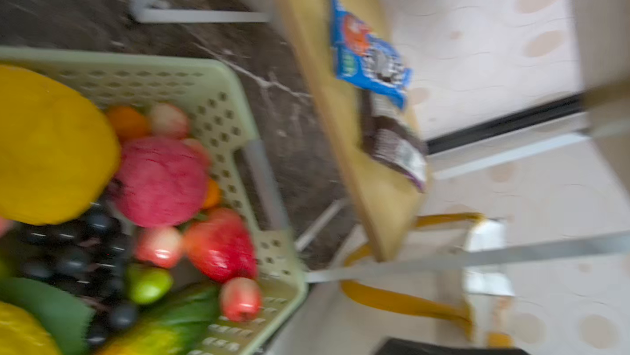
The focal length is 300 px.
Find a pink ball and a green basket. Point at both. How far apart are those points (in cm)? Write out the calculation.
Pink ball: at (160, 189), depth ≈ 21.3 cm
Green basket: at (113, 78), depth ≈ 20.0 cm
Difference across the image ≈ 7.4 cm
Depth difference = 21.3 − 20.0 = 1.3 cm
Distance = √(difference across the image² + depth difference²) = √(7.4² + 1.3²) = 7.5 cm
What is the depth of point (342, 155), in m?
0.23
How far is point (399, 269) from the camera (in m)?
0.25
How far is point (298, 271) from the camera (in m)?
0.28
